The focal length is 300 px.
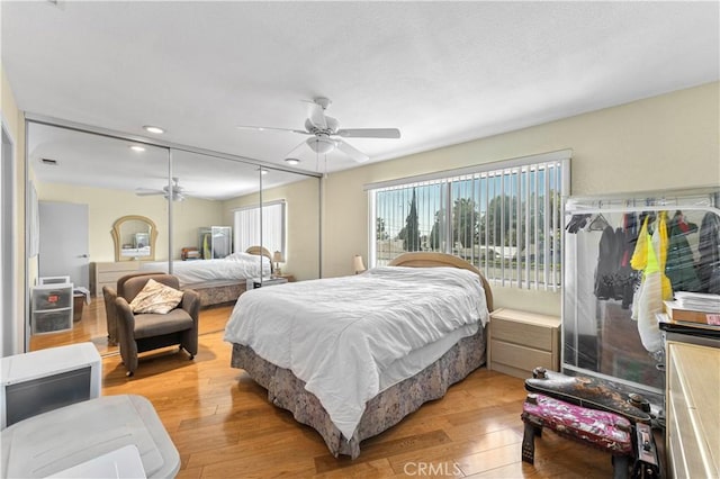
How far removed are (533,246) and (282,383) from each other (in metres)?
2.76

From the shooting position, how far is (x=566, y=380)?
2096 mm

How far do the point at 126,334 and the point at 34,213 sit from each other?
156 centimetres

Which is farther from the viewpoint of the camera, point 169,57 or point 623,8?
point 169,57

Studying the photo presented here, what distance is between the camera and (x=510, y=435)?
6.61 ft

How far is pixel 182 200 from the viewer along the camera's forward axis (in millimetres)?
3879

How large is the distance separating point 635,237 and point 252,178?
15.0 feet

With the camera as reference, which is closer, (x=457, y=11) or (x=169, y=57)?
(x=457, y=11)

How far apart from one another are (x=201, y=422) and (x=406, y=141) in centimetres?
347

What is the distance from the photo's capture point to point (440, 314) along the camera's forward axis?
2.45m

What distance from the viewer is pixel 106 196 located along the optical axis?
11.4 ft

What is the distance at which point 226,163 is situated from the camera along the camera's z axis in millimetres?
4293

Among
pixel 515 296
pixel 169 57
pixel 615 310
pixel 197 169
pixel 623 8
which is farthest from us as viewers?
pixel 197 169

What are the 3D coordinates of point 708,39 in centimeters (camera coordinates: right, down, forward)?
(210, -121, 181)

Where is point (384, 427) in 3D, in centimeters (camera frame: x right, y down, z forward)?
(16, 125, 199)

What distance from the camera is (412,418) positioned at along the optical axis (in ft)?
7.17

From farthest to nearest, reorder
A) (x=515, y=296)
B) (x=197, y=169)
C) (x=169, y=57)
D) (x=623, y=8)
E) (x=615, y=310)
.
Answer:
(x=197, y=169) → (x=515, y=296) → (x=615, y=310) → (x=169, y=57) → (x=623, y=8)

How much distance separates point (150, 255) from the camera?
3.69m

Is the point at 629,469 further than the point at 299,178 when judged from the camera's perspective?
No

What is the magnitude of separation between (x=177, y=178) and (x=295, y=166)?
5.98ft

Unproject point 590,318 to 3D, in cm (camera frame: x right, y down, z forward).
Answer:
(193, 66, 250)

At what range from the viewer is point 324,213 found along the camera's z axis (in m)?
5.53

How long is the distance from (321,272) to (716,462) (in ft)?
16.6
